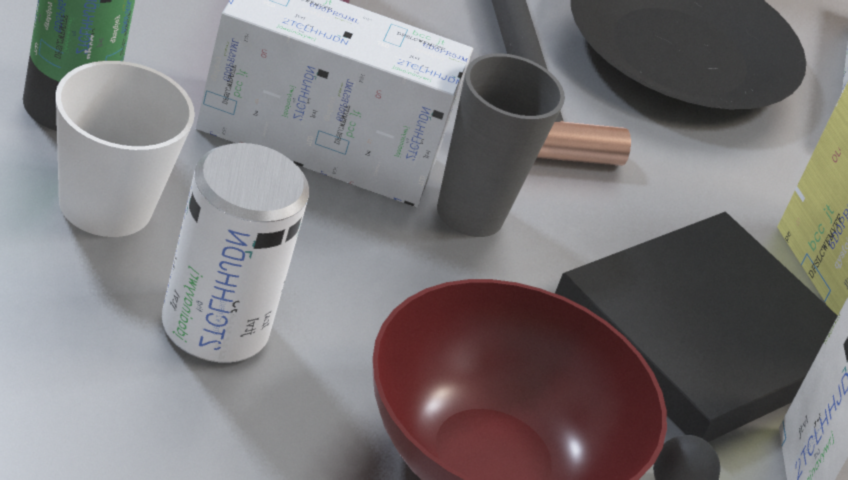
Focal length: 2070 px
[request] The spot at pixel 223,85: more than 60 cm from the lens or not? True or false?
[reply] True
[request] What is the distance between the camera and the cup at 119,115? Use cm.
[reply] 130
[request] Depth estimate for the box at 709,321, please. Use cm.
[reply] 133
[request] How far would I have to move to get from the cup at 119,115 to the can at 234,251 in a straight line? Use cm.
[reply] 18
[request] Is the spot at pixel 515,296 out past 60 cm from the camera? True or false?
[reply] True
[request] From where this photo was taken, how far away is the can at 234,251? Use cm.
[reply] 117
